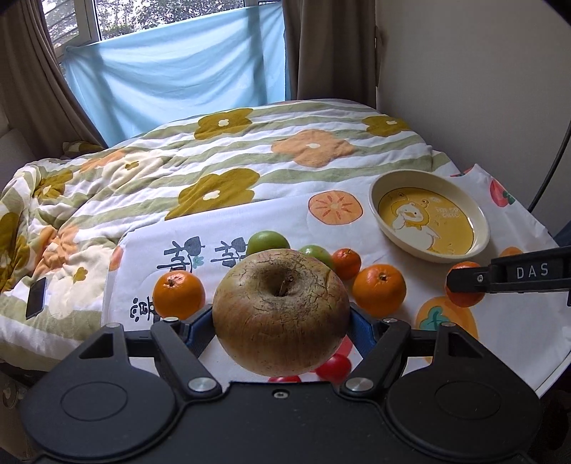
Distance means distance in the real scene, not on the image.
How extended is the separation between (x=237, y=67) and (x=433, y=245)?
1.48 metres

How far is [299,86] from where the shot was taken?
131.2 centimetres

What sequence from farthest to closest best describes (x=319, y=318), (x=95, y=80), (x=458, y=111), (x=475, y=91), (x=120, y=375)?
(x=95, y=80)
(x=458, y=111)
(x=475, y=91)
(x=319, y=318)
(x=120, y=375)

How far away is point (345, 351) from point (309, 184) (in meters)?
0.57

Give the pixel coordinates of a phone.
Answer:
(36, 298)

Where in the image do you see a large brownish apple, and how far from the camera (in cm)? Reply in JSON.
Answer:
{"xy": [282, 311], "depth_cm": 11.1}

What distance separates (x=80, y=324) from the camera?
474mm

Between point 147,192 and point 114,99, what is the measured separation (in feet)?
3.07

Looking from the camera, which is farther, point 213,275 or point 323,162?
point 323,162

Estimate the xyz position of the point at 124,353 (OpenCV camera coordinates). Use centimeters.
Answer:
(-5.1, 3.4, 7.1)

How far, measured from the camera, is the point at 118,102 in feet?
3.87

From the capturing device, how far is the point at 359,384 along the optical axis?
0.202 feet

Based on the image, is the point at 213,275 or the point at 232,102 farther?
the point at 232,102

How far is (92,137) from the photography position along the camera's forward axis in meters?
1.21

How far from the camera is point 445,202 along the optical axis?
0.39 m

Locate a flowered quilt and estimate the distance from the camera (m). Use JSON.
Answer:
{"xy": [178, 161], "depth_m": 0.934}

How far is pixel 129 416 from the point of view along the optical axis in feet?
0.14

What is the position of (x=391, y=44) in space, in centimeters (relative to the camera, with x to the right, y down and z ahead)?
(58.3, -106.7, 99.9)

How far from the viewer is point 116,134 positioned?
1314mm

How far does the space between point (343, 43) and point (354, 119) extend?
0.56m
